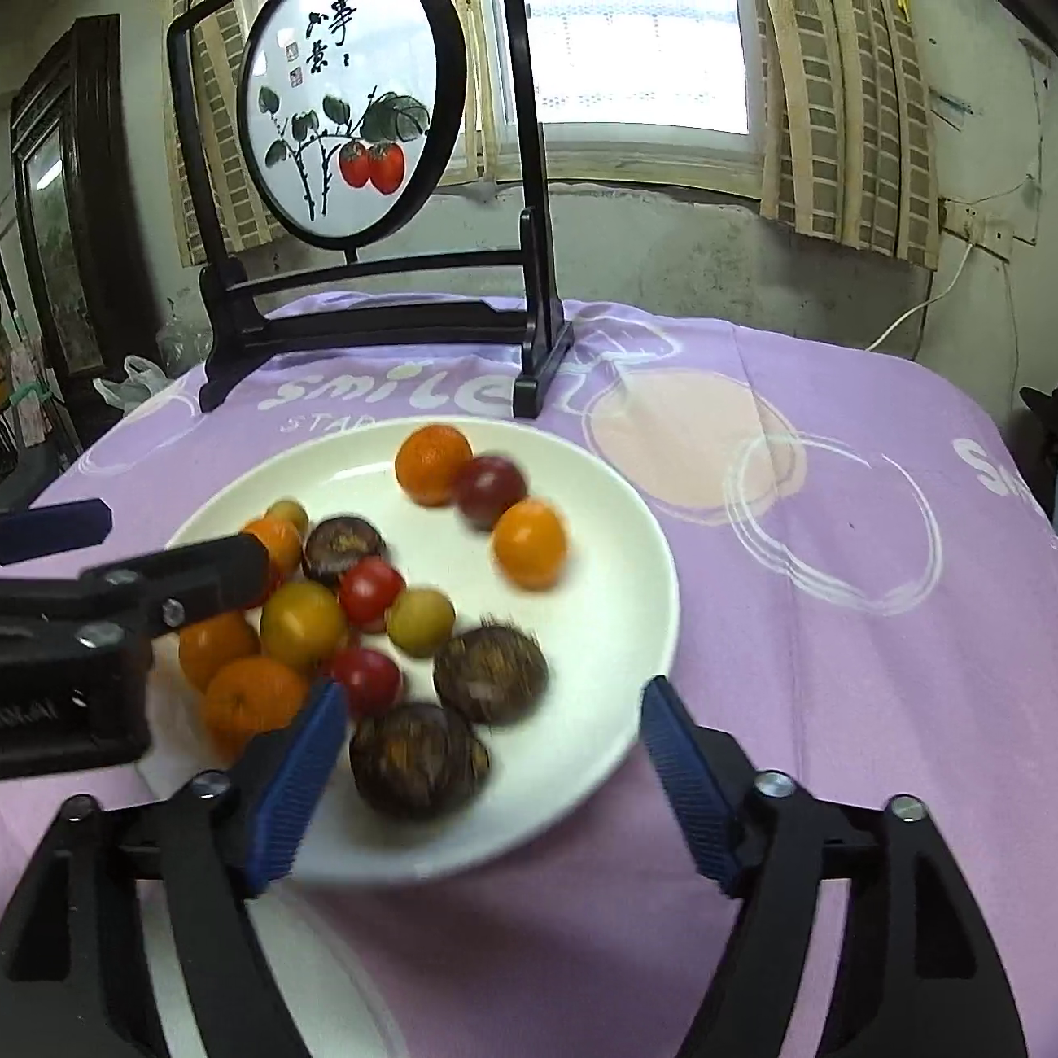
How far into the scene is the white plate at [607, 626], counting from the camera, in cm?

20.5cm

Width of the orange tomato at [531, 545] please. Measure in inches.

1.4in

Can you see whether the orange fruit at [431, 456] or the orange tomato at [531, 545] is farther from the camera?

The orange fruit

